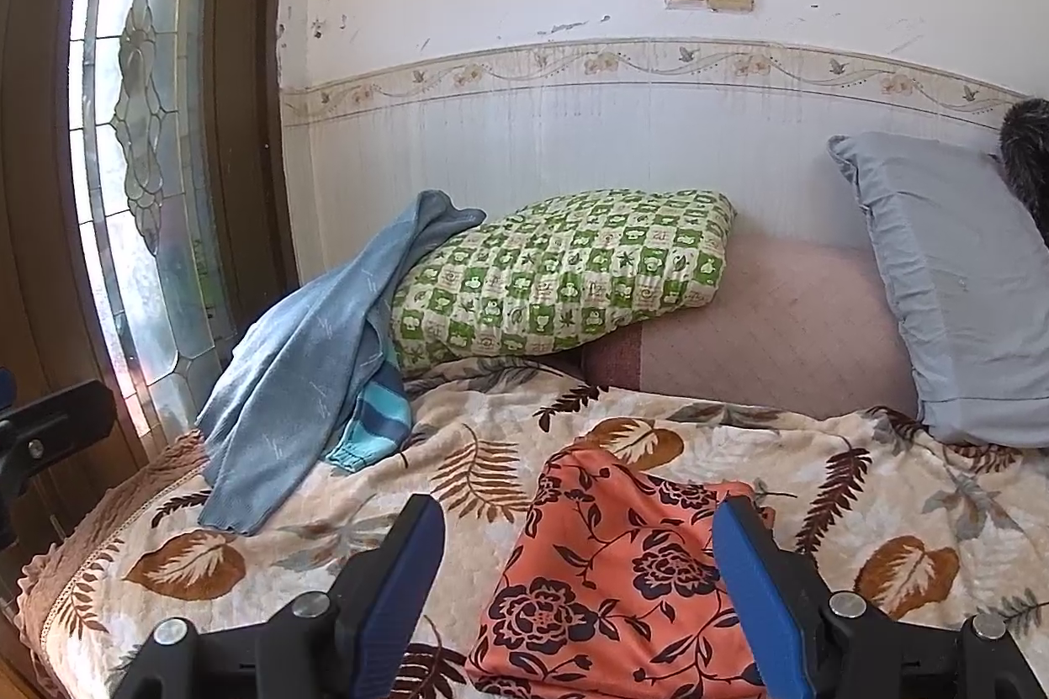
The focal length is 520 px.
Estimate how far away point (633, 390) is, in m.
0.808
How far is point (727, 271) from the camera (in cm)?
79.3
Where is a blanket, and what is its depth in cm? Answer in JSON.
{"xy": [935, 532], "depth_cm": 46.6}
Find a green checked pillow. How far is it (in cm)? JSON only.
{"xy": [538, 281], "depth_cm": 73.7}
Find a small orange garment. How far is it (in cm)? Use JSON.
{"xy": [608, 611], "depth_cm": 36.1}
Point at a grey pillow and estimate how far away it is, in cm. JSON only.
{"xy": [977, 296], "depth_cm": 57.4}
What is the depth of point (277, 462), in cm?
58.8
